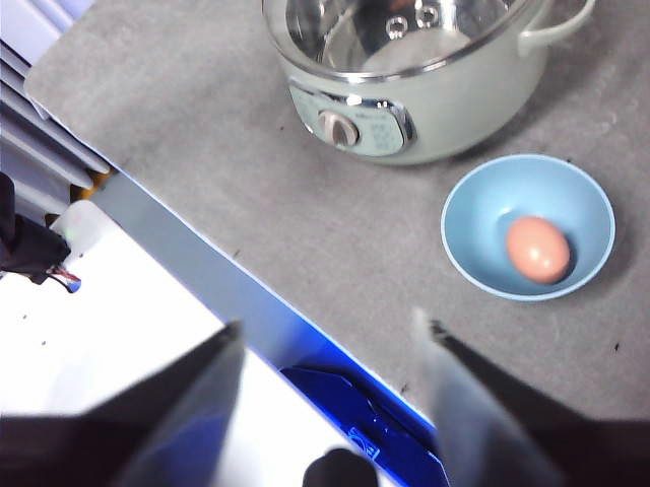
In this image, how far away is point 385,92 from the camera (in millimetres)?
341

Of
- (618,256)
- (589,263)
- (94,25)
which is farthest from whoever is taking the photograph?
(94,25)

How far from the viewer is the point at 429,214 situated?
0.432 meters

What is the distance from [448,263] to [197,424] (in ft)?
1.123

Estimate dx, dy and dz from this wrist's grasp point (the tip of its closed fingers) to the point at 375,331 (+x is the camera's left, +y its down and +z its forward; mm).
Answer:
(-37, 53, 270)

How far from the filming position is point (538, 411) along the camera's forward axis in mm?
83

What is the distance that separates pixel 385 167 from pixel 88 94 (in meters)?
0.461

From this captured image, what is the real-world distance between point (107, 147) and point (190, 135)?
12.3 centimetres

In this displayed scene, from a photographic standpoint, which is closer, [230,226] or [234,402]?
[234,402]

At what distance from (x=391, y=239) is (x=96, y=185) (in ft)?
5.015

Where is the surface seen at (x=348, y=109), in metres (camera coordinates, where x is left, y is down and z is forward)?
(-0.012, -0.104, 0.359)

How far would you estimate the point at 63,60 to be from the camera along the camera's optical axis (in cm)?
70.7

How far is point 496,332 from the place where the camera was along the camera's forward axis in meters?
0.374

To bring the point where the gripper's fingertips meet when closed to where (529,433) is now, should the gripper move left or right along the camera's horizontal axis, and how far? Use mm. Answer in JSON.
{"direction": "right", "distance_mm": 32}

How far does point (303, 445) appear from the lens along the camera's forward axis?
1.257 feet

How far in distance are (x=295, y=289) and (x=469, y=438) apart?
0.353 metres

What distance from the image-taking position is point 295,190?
1.602 feet

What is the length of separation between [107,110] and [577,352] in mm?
626

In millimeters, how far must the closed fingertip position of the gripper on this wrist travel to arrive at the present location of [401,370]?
270

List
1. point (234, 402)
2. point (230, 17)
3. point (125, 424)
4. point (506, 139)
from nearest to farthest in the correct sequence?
point (125, 424)
point (234, 402)
point (506, 139)
point (230, 17)

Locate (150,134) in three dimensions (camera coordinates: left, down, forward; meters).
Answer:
(0.232, -0.137, 0.585)

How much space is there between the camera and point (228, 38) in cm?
61.6

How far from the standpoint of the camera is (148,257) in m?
0.515

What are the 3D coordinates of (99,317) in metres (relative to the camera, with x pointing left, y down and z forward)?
(0.254, 0.082, 0.500)

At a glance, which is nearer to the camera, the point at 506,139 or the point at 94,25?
the point at 506,139

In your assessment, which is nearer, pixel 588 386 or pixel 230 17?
pixel 588 386

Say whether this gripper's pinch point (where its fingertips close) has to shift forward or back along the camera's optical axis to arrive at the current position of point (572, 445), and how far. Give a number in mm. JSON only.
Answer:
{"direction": "back", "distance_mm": 70}
